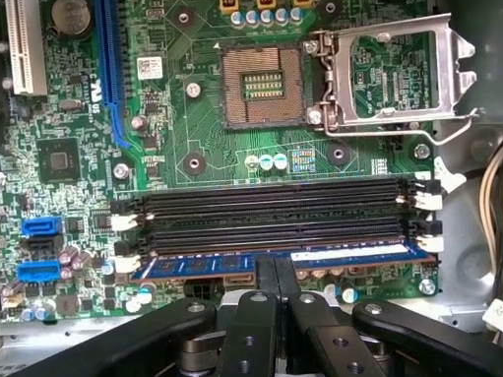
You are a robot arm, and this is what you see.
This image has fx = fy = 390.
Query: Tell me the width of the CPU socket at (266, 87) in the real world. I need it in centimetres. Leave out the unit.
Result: 4.0
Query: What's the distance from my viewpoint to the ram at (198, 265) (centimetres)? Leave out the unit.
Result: 18.9
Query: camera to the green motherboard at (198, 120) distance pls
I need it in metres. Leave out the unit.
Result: 0.203
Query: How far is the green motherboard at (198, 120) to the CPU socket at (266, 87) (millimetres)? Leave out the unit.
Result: 39
